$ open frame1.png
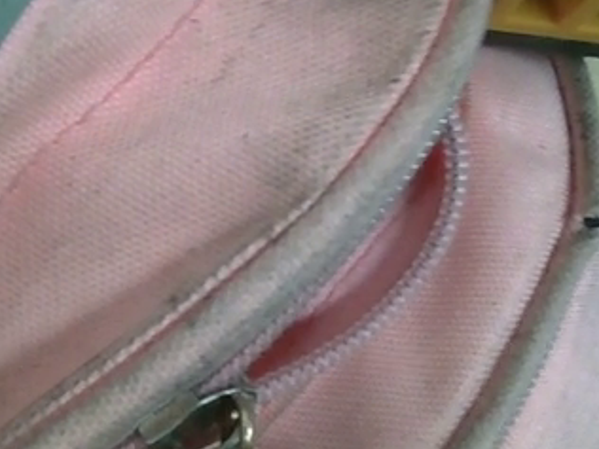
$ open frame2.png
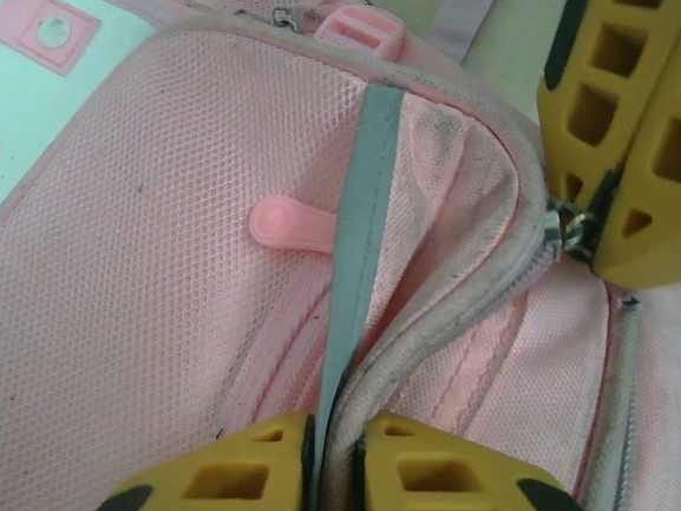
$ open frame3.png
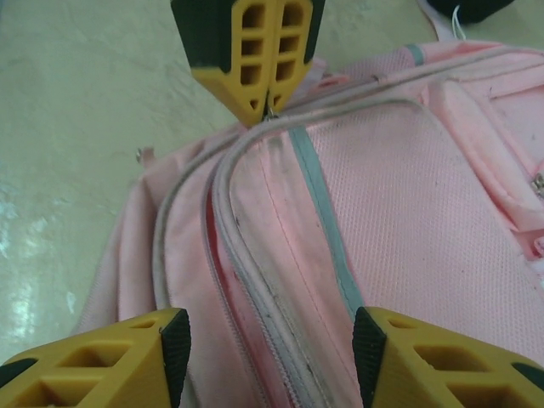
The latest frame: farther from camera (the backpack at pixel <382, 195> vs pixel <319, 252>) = the backpack at pixel <382, 195>
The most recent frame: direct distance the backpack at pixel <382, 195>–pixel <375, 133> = 4.0 cm
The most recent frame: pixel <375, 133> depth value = 19.0 cm
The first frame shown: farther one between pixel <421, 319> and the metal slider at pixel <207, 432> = pixel <421, 319>
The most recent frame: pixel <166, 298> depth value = 13.6 cm
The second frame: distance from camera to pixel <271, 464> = 6.8 cm
